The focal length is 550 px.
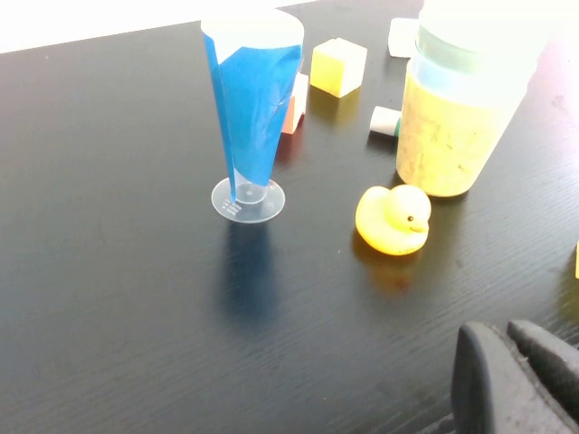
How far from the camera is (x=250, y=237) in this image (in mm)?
372

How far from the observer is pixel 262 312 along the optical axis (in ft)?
1.060

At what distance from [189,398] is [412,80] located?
24.8 cm

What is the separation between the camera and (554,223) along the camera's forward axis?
410 mm

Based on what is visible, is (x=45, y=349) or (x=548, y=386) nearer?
(x=548, y=386)

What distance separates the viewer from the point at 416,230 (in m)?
0.352

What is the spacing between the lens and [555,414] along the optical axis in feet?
0.255

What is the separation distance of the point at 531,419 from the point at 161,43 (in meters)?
0.589

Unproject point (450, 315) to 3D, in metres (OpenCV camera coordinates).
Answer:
(0.096, 0.056, 0.333)

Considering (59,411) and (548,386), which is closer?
(548,386)

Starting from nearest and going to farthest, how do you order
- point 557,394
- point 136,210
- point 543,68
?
point 557,394
point 136,210
point 543,68

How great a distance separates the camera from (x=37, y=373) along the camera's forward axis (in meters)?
0.282

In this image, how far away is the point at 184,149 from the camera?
0.446 meters

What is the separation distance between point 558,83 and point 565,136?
0.120 meters

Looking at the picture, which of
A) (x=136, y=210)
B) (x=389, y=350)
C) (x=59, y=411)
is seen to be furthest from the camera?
(x=136, y=210)

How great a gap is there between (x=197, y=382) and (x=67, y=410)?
0.206 ft

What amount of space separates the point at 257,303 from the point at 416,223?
0.367ft

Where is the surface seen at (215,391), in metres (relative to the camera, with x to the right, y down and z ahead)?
(-0.039, 0.086, 0.282)

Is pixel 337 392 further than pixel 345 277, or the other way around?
pixel 345 277

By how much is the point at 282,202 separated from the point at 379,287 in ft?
0.329

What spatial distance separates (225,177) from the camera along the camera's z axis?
0.422 meters

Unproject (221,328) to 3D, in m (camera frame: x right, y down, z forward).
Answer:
(-0.040, 0.060, 0.312)

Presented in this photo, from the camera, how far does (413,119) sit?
1.283 ft
